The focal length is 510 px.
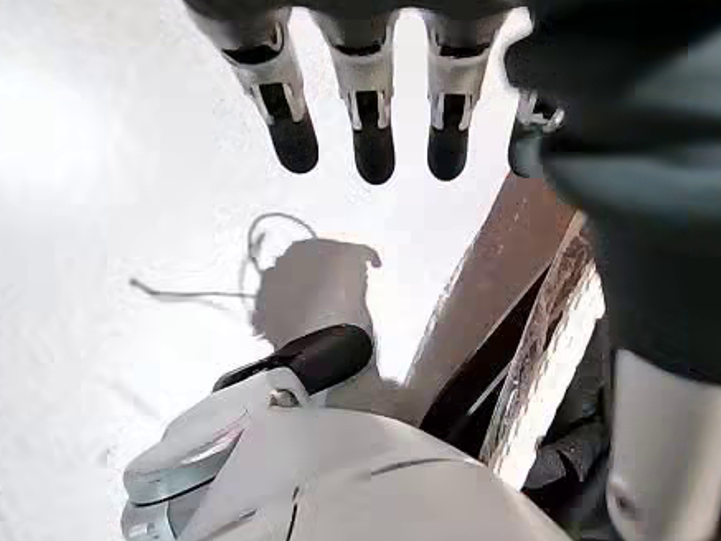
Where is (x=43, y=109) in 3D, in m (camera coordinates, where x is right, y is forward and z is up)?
(-0.322, 0.560, 0.162)

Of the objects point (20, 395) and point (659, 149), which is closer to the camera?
point (659, 149)

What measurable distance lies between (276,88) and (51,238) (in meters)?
0.525

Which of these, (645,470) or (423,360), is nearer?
(645,470)

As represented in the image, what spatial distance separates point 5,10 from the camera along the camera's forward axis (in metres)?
0.549

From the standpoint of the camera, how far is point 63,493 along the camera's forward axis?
58.7cm

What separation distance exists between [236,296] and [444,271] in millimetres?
245

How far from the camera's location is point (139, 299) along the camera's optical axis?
584mm

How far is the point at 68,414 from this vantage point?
1.914 ft

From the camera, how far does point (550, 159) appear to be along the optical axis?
0.068 m

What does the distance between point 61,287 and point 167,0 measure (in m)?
0.318

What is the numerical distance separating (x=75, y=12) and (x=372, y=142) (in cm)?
52.3

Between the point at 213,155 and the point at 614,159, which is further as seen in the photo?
the point at 213,155

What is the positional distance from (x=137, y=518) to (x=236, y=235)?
1.148 feet

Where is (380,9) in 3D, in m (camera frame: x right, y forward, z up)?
(0.003, 0.074, 0.036)

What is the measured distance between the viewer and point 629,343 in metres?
0.077

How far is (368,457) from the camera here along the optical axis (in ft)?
0.508

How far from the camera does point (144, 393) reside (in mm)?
592

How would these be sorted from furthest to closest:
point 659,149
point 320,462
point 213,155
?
point 213,155
point 320,462
point 659,149

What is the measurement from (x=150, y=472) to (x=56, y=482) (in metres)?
0.396

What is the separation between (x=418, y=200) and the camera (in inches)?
23.56

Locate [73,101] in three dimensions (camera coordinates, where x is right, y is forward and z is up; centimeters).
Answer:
(-29.3, 56.2, 17.2)

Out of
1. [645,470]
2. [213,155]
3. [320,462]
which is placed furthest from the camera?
[213,155]
